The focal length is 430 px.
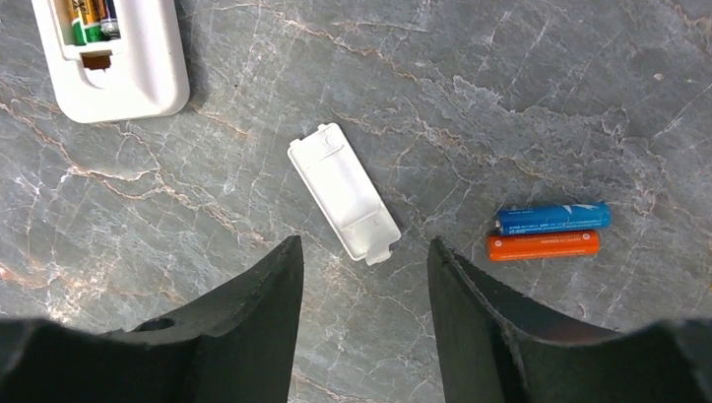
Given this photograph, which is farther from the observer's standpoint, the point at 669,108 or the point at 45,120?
the point at 45,120

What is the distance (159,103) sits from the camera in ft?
0.522

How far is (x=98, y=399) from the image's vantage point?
43 mm

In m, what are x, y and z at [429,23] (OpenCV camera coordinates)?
(0.028, -0.068, 0.159)

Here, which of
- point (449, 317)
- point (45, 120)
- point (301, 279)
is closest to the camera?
point (449, 317)

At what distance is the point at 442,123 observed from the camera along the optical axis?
168 mm

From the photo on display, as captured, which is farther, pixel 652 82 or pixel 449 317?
pixel 652 82

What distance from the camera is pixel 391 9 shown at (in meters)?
0.159

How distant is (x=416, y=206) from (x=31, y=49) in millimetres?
170

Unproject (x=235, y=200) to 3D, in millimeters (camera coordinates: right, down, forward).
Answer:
(-51, 0, 184)

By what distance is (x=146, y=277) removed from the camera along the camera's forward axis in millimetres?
196

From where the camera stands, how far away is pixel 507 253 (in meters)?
0.168

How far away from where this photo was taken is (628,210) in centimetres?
16.9

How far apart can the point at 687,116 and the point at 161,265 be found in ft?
0.745

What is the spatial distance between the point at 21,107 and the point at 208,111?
0.267ft

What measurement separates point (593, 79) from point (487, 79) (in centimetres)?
4.0

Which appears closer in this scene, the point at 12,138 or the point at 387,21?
the point at 387,21

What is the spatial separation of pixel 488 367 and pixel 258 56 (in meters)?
0.143

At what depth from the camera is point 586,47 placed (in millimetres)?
156

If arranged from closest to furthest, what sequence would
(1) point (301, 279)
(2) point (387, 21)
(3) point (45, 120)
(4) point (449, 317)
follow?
1. (4) point (449, 317)
2. (1) point (301, 279)
3. (2) point (387, 21)
4. (3) point (45, 120)

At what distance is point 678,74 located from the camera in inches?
6.10

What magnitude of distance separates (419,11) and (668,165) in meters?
0.115

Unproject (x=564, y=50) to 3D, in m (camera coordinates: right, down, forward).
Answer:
(0.079, -0.057, 0.157)
